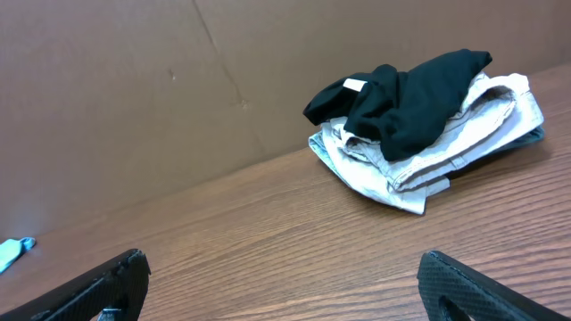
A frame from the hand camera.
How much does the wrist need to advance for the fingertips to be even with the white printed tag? 13.3 inches
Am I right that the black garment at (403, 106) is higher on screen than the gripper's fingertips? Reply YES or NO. YES
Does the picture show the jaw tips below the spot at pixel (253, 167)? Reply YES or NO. YES
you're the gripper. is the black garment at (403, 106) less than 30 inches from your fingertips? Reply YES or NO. YES
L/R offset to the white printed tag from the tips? right by 3.8 inches
